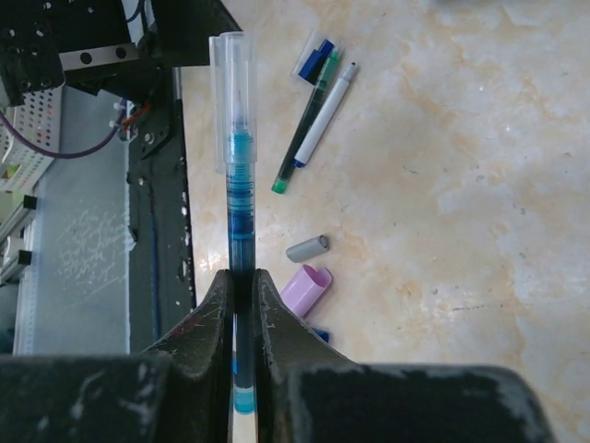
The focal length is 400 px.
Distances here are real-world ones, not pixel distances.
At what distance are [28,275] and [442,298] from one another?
30.90 inches

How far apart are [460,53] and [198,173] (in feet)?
0.863

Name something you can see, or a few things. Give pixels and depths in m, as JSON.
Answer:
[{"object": "blue pen", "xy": [240, 184], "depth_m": 0.133}]

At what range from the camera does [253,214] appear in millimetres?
137

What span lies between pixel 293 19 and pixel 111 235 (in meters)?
0.350

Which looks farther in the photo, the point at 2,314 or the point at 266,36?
the point at 2,314

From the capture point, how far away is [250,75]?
0.130 meters

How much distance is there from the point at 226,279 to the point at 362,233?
0.156 m

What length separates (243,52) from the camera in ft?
0.421

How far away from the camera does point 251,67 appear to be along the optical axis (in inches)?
5.13

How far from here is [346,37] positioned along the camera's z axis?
309mm

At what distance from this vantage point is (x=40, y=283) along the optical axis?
0.670 m

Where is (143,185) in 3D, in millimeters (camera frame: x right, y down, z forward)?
(-186, -45, 474)

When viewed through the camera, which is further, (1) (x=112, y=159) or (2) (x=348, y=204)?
(1) (x=112, y=159)

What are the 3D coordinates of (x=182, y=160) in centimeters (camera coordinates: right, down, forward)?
(-12.5, -6.8, 43.5)

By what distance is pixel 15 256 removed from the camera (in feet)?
2.390

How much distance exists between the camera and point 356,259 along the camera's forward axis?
0.269 meters

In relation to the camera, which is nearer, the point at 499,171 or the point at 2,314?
the point at 499,171
